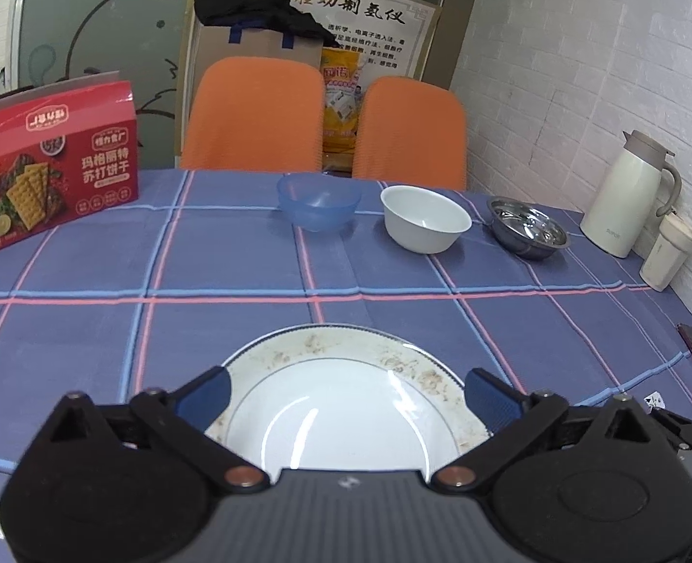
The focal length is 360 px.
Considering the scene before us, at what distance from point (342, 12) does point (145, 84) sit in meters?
0.788

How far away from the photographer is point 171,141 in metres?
1.256

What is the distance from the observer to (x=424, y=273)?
1.260 ft

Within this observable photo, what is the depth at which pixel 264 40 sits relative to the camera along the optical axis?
922 mm

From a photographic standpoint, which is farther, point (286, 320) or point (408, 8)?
point (408, 8)

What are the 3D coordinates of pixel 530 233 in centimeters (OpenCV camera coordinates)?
(28.2, -7.4, 50.0)

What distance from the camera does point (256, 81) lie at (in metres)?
0.782

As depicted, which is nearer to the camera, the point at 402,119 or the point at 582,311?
the point at 582,311

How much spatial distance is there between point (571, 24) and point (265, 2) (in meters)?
0.927

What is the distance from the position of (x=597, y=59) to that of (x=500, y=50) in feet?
1.434

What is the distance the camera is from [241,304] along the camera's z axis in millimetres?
293

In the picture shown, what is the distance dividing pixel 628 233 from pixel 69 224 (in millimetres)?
897

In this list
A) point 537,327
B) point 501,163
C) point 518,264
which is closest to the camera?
point 537,327

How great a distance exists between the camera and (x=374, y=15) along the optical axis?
107.2 centimetres

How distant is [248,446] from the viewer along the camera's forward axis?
17.9 centimetres

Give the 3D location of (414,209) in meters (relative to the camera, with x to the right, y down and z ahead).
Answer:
(0.088, -0.092, 0.454)

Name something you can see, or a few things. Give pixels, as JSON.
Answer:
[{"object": "red cracker box", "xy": [52, 164]}]

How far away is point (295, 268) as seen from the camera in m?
0.346
